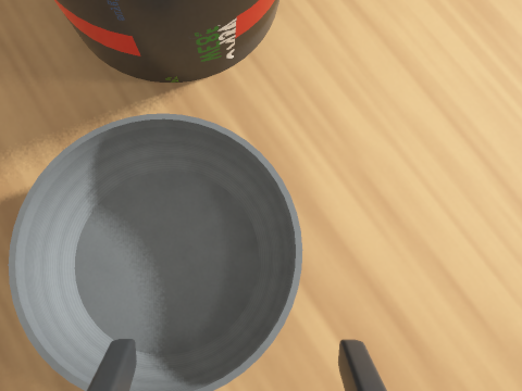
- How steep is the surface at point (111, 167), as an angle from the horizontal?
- about 53 degrees
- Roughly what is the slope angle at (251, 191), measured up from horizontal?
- about 52 degrees
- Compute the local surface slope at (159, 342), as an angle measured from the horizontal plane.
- about 0 degrees
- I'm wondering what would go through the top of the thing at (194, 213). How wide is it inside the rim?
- about 0.067 metres
